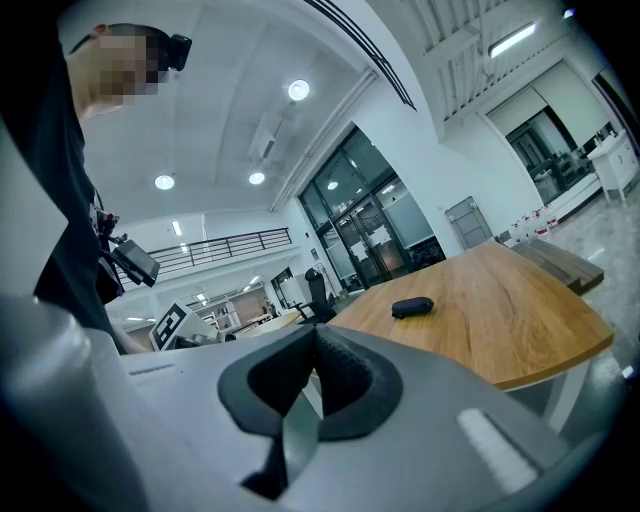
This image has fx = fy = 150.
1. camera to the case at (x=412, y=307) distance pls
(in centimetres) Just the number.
43.0
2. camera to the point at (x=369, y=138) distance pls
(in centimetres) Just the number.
312.9
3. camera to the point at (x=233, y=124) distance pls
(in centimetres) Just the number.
292.9
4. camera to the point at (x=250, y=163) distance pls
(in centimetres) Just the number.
419.8
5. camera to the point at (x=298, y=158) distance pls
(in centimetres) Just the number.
439.6
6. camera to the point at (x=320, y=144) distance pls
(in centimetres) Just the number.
400.7
